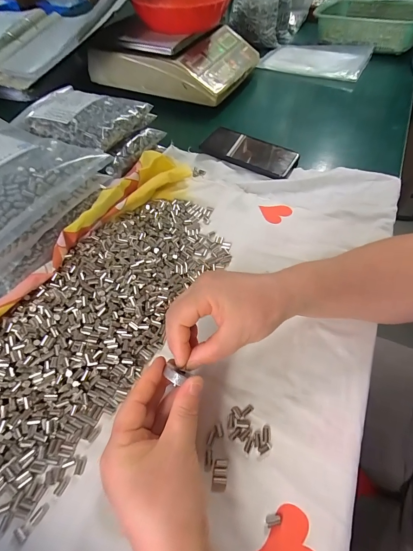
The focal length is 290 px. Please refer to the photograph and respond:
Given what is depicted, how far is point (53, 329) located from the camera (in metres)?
0.31

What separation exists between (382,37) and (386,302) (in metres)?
0.82

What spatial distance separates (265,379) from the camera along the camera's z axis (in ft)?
0.95

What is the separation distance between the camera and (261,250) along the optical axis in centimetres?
38.2

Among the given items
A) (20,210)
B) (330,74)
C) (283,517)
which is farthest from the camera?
(330,74)

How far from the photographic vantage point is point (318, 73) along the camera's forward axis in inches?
27.61

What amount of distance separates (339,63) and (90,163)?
0.70 m

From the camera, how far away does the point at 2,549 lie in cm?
22.9

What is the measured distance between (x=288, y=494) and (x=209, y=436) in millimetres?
75

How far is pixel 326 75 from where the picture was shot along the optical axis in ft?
2.28

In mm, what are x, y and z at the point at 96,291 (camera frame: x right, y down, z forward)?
(-123, 18, 335)

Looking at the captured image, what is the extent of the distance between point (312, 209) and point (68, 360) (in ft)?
1.20

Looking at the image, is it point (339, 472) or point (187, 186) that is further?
point (187, 186)

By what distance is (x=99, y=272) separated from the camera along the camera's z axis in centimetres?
34.9

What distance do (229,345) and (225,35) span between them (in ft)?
2.48

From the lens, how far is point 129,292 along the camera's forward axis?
1.099 feet

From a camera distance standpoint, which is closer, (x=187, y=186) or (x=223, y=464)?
(x=223, y=464)

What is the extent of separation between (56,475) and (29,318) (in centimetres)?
14.6

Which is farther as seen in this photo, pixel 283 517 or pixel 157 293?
pixel 157 293

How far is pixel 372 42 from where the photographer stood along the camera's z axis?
2.392ft

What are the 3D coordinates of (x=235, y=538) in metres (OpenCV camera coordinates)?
(0.022, 0.195, 0.225)

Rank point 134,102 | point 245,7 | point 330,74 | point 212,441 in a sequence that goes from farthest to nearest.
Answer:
point 245,7
point 330,74
point 134,102
point 212,441

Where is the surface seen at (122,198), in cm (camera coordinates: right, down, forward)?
(-12.0, -10.9, 42.0)
